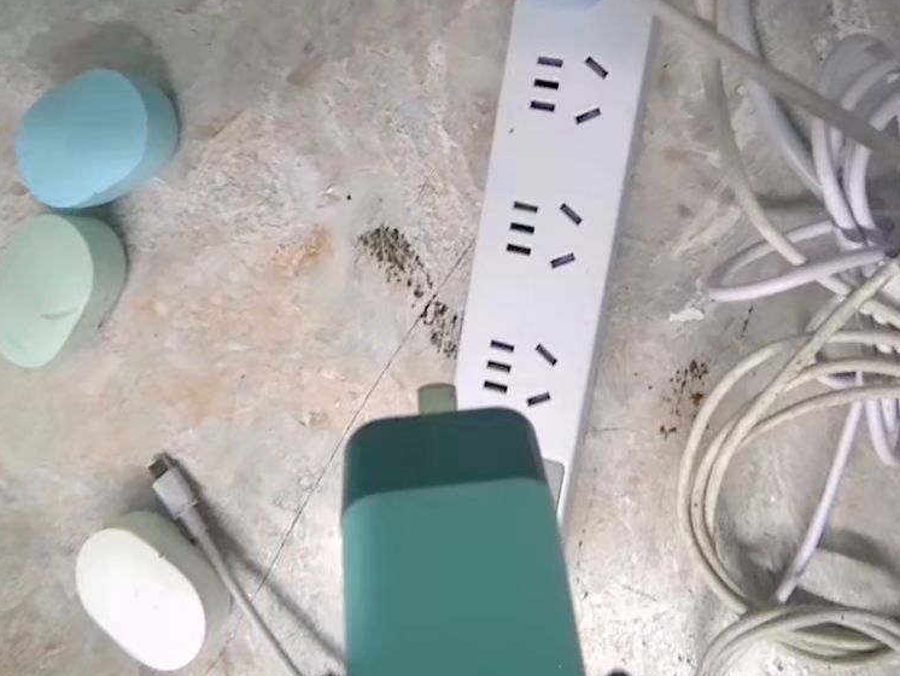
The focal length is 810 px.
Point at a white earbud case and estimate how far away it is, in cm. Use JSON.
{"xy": [145, 587], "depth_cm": 30.4}
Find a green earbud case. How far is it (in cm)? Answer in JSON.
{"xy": [52, 289], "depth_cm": 30.3}
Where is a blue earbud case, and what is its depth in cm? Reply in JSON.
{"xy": [95, 137], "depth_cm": 29.6}
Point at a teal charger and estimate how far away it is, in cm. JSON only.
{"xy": [459, 606], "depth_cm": 8.7}
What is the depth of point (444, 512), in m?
0.094
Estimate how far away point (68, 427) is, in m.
0.337
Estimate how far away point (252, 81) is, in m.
0.303
